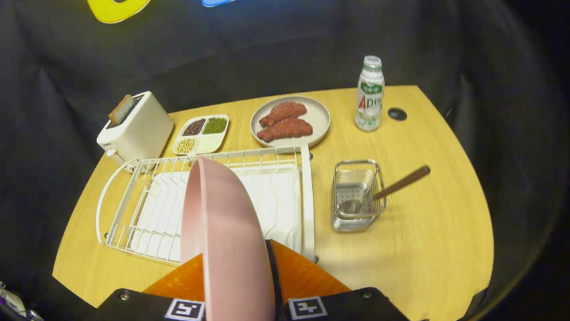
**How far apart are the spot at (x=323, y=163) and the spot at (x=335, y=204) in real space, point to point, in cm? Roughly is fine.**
That's roughly 14 cm.

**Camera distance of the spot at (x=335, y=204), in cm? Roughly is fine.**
That's 33 cm.

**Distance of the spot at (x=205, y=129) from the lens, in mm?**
I'd say 580 mm.

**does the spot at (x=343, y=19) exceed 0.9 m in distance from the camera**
no

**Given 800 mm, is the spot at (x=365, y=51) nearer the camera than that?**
yes

